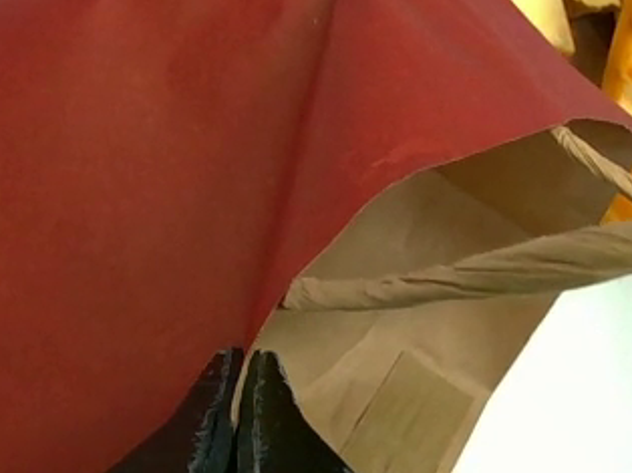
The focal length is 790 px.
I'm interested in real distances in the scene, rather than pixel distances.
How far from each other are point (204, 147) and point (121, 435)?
64 millimetres

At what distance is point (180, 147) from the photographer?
17.6 cm

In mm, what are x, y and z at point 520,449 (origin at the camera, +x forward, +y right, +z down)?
(496, 128, 134)

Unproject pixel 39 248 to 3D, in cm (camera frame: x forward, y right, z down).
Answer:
(17.4, -6.2, 0.3)

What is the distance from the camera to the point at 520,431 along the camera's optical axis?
19.65 inches

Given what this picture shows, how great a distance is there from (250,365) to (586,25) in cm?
51.7

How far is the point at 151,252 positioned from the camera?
0.563ft

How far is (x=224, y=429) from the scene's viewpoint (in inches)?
4.00

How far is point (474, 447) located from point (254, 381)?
384 mm

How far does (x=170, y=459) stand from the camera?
91 millimetres

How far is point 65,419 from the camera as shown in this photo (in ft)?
0.54

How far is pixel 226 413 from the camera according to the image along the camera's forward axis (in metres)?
0.11

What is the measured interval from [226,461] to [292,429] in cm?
1.1

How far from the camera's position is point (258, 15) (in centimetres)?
17.8

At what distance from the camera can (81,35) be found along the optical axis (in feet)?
0.59

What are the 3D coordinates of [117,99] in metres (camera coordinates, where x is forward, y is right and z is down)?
(0.178, -0.045, -0.031)

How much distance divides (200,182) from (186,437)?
8.5 cm
